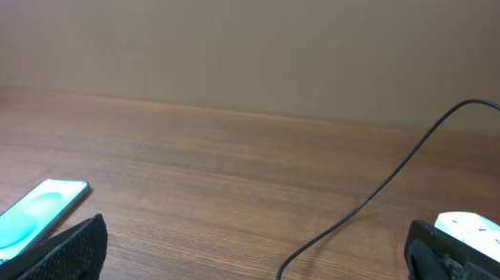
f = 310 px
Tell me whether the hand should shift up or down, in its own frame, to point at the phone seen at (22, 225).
Down

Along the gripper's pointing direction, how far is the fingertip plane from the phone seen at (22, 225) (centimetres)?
18.9 centimetres

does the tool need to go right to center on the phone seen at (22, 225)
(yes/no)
No

